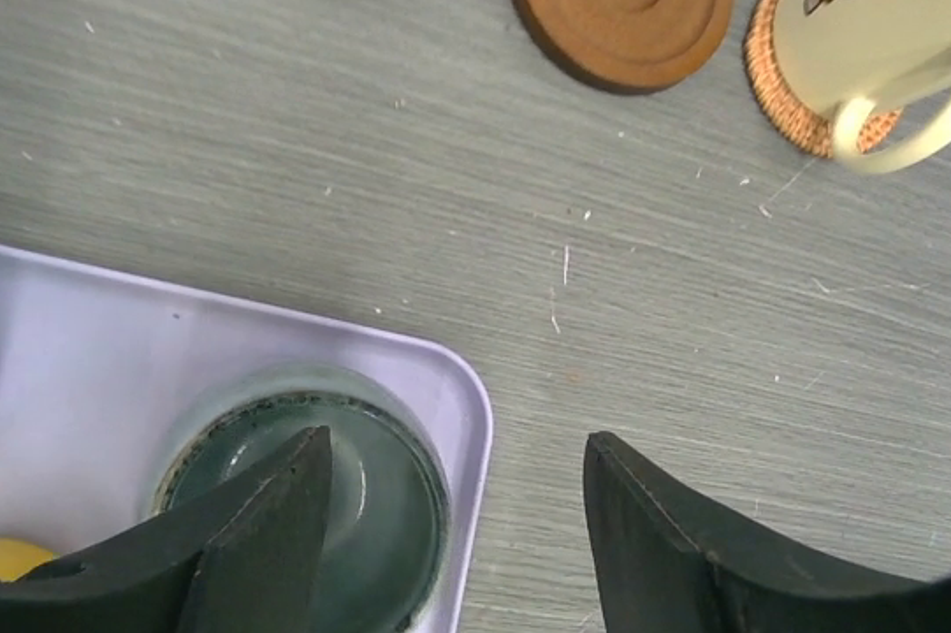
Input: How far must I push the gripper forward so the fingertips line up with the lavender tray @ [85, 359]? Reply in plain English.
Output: 7.7 centimetres ahead.
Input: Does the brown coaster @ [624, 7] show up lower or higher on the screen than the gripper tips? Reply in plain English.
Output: In the 2D image, the brown coaster @ [624, 7] appears higher than the gripper tips.
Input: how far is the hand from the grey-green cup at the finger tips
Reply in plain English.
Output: I'd put it at 7.1 centimetres.
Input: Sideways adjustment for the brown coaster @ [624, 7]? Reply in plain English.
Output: It comes to 7.3 centimetres right.
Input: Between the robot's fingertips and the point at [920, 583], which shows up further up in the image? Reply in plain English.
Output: The robot's fingertips are further up in the image.
